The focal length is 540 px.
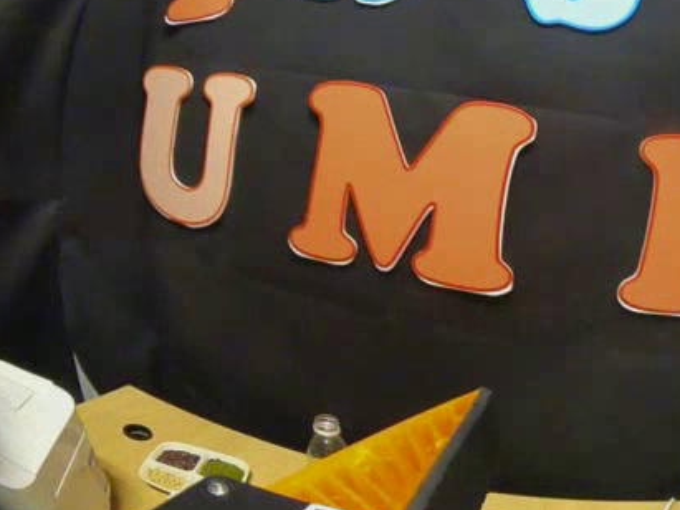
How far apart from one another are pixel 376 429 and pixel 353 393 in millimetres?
81

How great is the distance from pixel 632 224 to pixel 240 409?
0.84 m

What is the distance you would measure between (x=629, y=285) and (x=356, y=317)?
0.43 meters

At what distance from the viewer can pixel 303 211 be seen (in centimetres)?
88.0

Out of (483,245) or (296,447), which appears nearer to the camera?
(483,245)

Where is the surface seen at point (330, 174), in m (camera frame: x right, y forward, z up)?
(-0.017, 0.846, 0.139)

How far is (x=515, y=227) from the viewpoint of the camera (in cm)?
73.4

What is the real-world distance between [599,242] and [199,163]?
71.4 centimetres

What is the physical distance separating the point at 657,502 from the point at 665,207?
54.0 centimetres

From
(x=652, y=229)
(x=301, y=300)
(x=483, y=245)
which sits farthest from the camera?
(x=301, y=300)

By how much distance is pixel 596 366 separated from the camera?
2.334ft

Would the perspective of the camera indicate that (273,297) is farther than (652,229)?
Yes

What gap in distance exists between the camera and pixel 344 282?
86.7 centimetres

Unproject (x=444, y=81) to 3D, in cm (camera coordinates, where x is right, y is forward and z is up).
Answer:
(14.6, 75.3, 29.1)

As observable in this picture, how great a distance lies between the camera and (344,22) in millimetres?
812

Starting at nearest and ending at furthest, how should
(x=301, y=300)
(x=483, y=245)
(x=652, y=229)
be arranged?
(x=652, y=229) → (x=483, y=245) → (x=301, y=300)

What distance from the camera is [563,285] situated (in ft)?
2.35

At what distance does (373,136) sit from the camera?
0.81 metres

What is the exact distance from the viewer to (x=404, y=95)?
780mm

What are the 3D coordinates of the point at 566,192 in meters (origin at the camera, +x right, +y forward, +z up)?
(0.319, 0.696, 0.098)

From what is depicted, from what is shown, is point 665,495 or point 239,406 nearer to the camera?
point 665,495

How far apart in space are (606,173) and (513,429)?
0.48 m

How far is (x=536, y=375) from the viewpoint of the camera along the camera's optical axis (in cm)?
75.2
